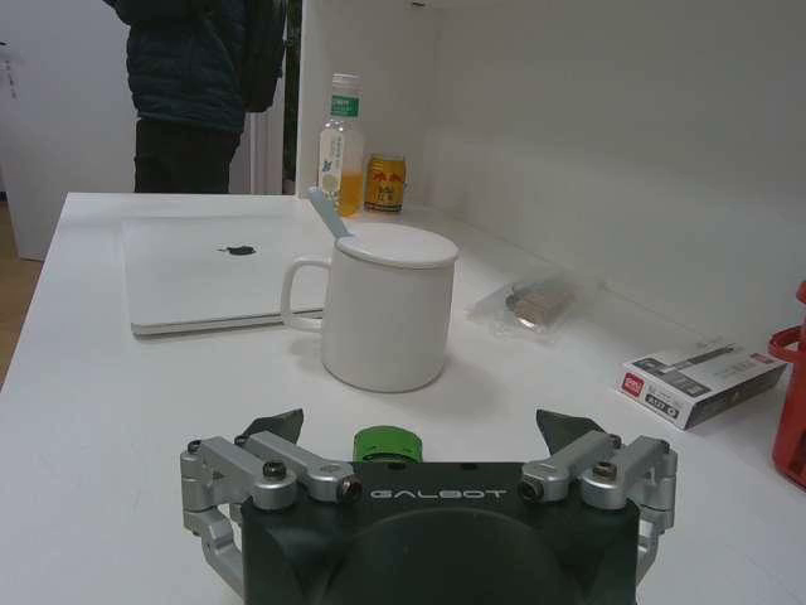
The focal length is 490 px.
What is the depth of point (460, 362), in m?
0.387
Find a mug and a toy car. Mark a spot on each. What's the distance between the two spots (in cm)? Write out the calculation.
Mug: at (384, 306), depth: about 31.2 cm
Toy car: at (387, 444), depth: about 25.4 cm
Gap in the image plane: about 7.1 cm
Depth gap = 31.2 - 25.4 = 5.8 cm
Total distance = sqrt(gap in the image plane^2 + depth gap^2) = sqrt(7.1^2 + 5.8^2) = 9.2 cm
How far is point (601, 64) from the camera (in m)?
0.569
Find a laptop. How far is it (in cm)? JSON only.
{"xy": [221, 267], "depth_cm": 47.7}
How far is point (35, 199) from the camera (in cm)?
219.6
